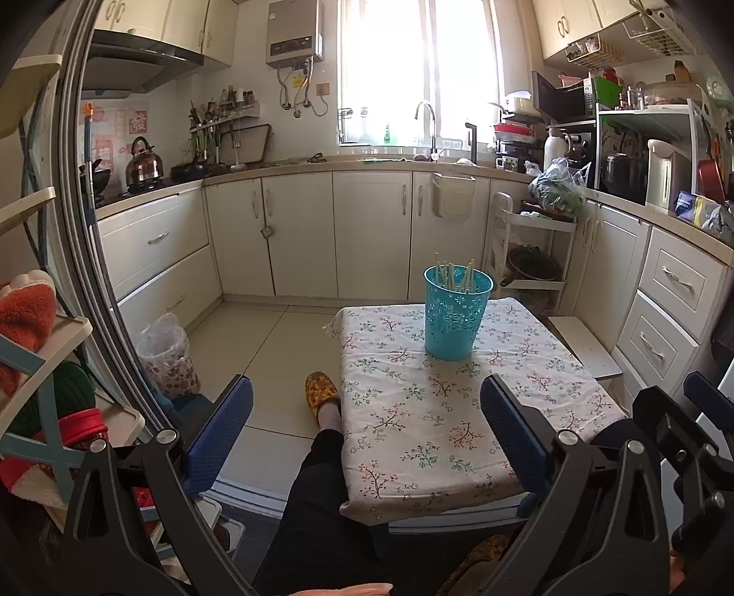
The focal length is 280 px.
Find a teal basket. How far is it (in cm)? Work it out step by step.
Location: (454, 315)
Edges: (425, 312), (482, 317)
Apparent size = sqrt((482 - 425)^2 + (317 - 312)^2) = 57 px
Physical size: about 10.7 cm
Distance = focal length * physical size / apparent size = 280 * 10.7 / 57 = 52.6 cm
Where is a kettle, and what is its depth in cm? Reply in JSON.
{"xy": [143, 168], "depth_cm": 103.5}
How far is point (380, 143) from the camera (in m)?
1.647
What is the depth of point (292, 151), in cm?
165.3
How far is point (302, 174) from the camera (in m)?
1.234
